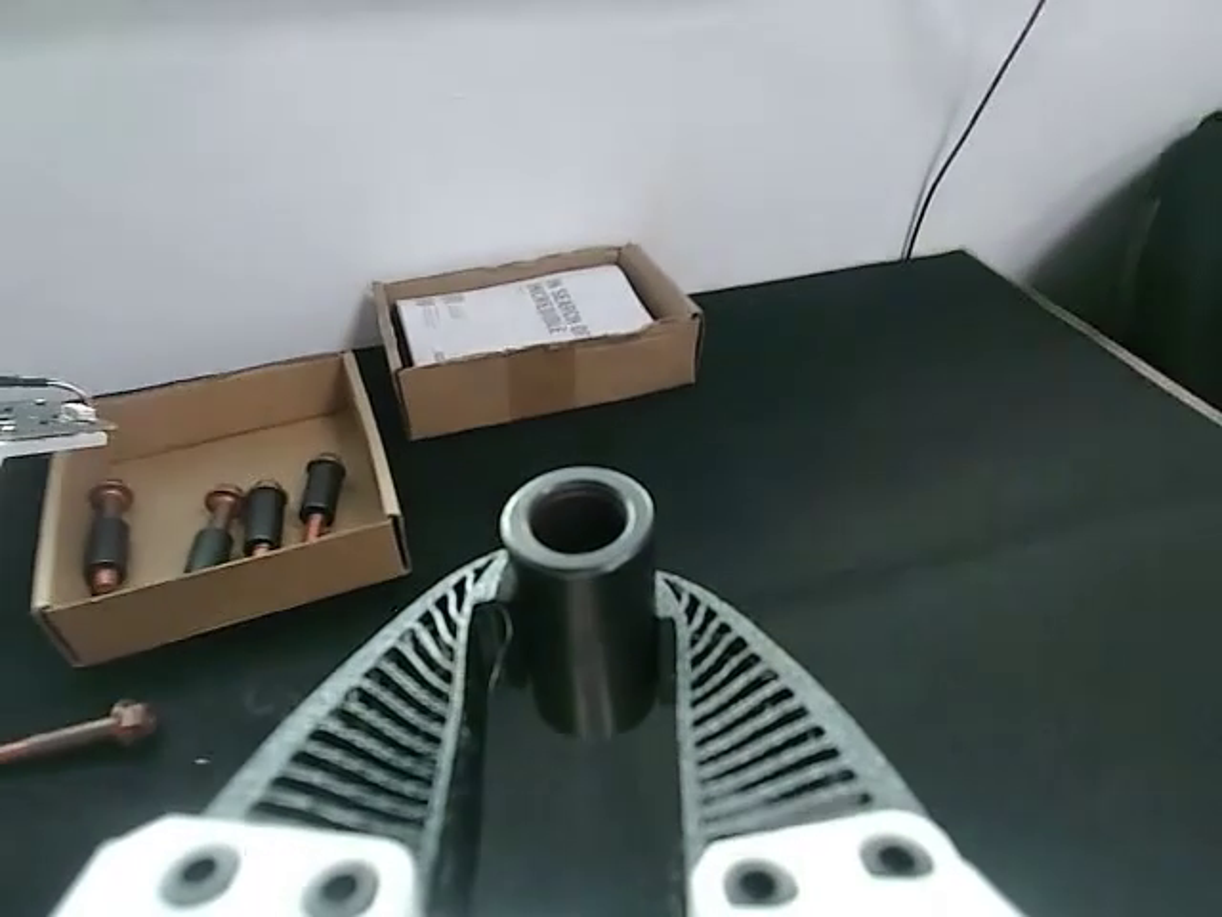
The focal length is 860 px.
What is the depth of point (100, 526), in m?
0.43
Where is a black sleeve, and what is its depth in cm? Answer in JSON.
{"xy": [581, 614], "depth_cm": 11.4}
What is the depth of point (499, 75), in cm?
52.3
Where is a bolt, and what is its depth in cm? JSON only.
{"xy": [77, 736], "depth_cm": 35.6}
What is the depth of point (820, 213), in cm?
65.9
